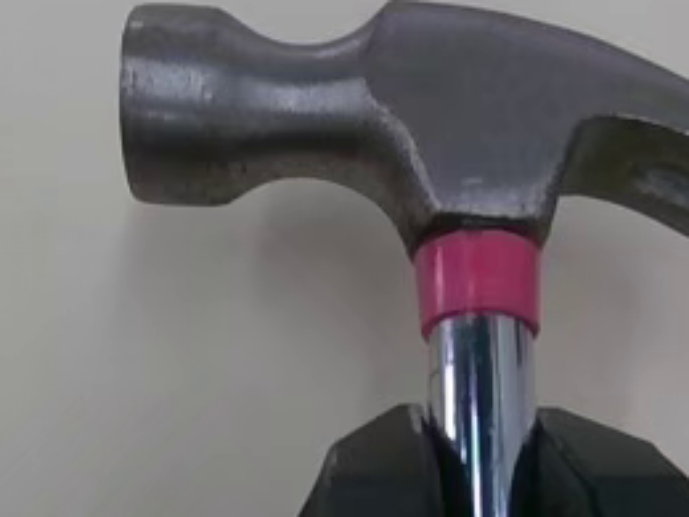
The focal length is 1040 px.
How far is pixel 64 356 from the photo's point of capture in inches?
4.72

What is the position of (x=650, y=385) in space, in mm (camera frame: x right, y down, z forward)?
(35, 15, 117)

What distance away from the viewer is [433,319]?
9.9cm

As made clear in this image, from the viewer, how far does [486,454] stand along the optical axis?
0.09 m

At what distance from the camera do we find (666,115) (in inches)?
4.12

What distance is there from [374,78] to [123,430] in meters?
0.05

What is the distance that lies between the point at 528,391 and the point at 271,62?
42mm

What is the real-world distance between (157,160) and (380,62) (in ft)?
0.08

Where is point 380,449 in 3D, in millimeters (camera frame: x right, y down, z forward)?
(3, 16, 86)

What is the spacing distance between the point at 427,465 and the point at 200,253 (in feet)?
0.18

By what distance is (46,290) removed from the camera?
124 millimetres

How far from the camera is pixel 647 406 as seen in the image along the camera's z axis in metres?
0.12

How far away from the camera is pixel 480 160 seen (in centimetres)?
10.1

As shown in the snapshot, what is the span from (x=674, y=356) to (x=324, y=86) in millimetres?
50

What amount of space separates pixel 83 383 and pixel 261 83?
0.04m

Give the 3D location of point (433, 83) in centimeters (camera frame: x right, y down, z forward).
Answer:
(0.9, -1.7, 10.5)

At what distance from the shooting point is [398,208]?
10.5cm

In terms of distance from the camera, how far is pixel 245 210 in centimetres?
13.0
